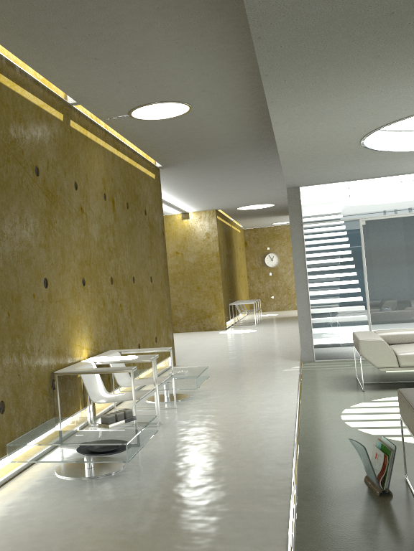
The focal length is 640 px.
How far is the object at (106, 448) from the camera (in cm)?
462.4
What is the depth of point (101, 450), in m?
4.611
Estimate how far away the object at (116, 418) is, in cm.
496.7
